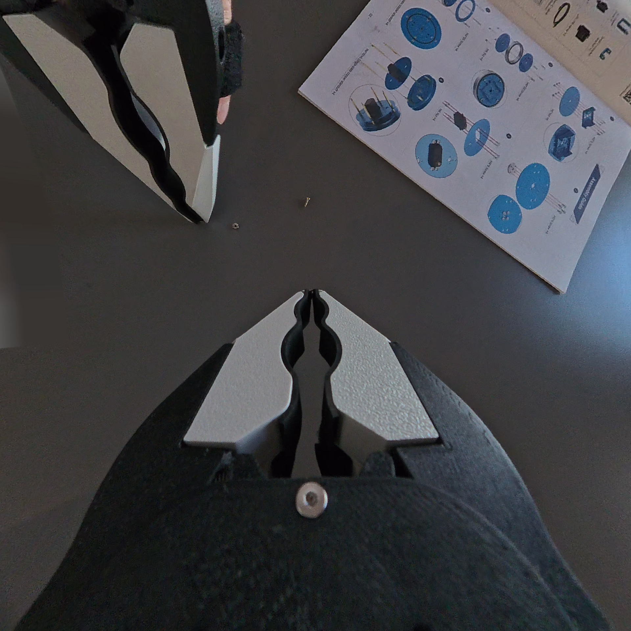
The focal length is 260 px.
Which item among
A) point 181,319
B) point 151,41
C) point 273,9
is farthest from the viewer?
point 273,9

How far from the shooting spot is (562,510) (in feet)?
0.707

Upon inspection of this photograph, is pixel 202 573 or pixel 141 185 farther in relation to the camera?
pixel 141 185

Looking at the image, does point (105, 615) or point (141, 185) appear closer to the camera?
point (105, 615)

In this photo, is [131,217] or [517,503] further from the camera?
[131,217]

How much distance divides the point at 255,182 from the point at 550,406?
0.302m

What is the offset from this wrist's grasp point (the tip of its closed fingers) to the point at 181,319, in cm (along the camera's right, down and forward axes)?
(-8.9, 1.6, 2.5)

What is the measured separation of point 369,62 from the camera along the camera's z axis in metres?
0.225

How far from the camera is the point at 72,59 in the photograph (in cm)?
10.3

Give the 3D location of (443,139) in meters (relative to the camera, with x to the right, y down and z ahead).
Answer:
(0.112, -0.154, 0.231)

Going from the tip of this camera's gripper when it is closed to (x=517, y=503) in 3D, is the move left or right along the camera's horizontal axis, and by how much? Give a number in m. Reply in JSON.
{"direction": "right", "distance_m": 0.042}

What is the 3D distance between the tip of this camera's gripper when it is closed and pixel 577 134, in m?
0.323

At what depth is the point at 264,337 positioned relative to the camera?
9.9cm

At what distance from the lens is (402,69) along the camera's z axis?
23.1cm

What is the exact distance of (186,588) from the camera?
40 millimetres

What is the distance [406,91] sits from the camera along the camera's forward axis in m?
0.229

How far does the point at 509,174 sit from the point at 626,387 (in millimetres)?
220

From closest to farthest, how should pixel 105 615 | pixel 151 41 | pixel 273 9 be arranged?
pixel 105 615 → pixel 151 41 → pixel 273 9

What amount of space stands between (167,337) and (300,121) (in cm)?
19.2

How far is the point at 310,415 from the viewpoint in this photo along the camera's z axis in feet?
0.614

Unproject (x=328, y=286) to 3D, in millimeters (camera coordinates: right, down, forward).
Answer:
(10, -22, 200)

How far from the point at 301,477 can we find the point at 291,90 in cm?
29.2

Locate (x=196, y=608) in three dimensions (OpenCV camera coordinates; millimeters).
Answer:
(-17, 42, 38)

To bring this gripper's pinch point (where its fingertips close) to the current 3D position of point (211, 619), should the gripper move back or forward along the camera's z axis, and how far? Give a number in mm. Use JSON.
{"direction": "back", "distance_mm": 115}

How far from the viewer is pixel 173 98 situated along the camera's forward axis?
0.363ft

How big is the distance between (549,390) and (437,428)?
0.771 ft

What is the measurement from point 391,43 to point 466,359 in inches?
11.00
